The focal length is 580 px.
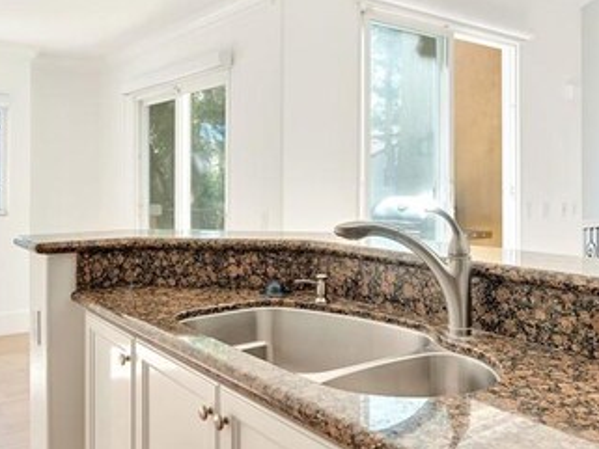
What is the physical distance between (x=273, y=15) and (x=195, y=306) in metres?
2.39

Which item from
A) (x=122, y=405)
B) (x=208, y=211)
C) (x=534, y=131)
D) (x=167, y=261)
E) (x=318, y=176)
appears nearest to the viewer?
(x=122, y=405)

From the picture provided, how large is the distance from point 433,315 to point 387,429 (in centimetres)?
76

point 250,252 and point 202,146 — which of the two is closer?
point 250,252

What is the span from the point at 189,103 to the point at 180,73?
25 cm

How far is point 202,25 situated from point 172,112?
0.88 meters

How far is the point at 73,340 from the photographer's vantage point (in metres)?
1.84

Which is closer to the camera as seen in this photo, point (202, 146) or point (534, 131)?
point (202, 146)

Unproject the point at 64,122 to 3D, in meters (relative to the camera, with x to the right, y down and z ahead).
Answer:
(-2.23, -0.97, 5.25)

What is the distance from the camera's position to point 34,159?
16.6 feet

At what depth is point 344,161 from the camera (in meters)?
3.66

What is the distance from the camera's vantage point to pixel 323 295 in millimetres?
1817

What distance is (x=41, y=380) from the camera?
6.06 feet

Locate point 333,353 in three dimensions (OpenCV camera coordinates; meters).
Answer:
(0.09, 0.37, 1.70)

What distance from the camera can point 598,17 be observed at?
5821 millimetres

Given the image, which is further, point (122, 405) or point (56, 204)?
point (56, 204)

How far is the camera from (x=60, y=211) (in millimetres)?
5249

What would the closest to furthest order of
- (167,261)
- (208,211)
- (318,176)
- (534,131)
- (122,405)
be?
1. (122,405)
2. (167,261)
3. (318,176)
4. (208,211)
5. (534,131)

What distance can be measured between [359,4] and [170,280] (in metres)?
2.49

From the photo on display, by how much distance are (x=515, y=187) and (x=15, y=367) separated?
4.18 m

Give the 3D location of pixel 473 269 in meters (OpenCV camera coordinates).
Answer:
(0.41, 0.10, 1.43)

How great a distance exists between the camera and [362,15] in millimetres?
3749

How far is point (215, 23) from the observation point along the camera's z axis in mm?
3973
